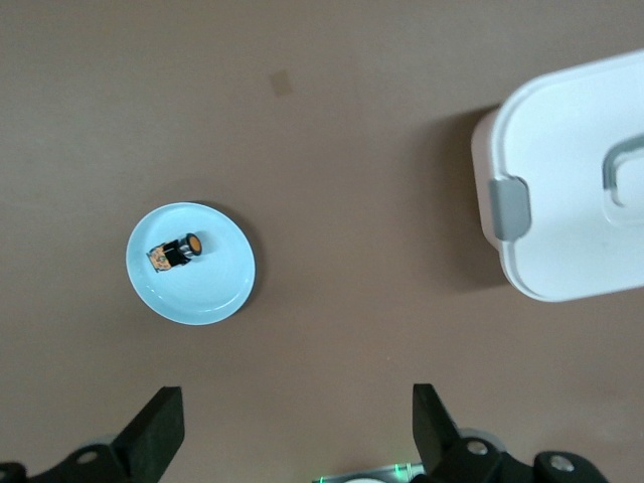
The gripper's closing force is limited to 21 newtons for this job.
Tell me how far into the scene point (291, 155) sits, measured from the camera. -> The depth is 21.1 inches.
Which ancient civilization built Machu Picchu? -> The Inca
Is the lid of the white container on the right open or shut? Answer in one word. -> Shut
Quick one: depth of point (188, 169)? -> The depth is 21.4 inches.
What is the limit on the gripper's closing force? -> 21 newtons
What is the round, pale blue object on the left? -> It is a shallow dish or plate.
Check whether the spot at (178, 251) lies at a greater depth than the box at (574, 201). Answer yes or no. -> yes
How far does the camera sit from point (361, 74)? -> Depth: 20.0 inches.
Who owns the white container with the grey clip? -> Can't tell from the photo.
